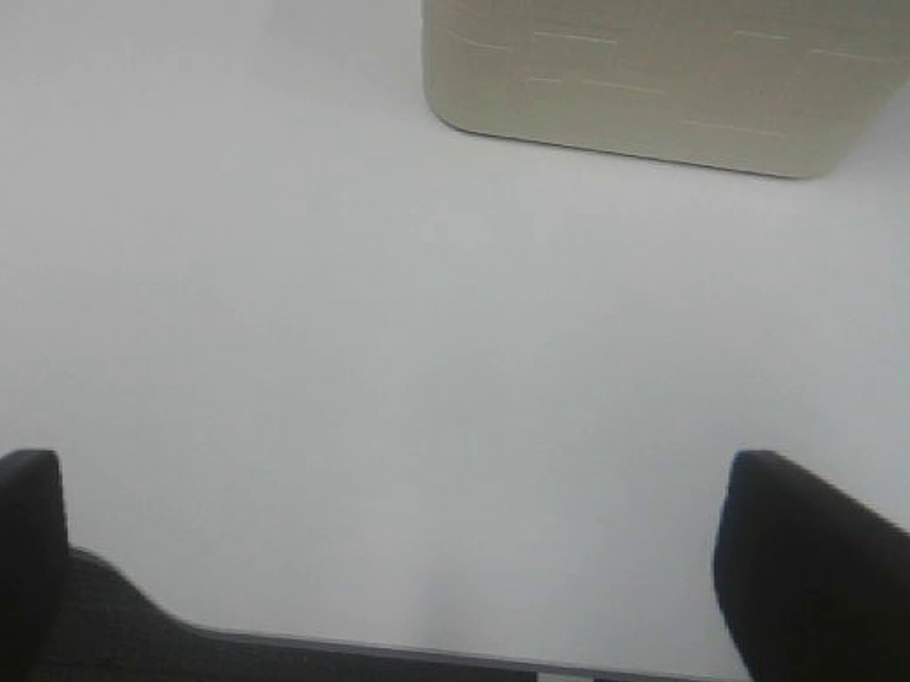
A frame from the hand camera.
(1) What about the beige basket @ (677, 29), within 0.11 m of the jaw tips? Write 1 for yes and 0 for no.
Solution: 0
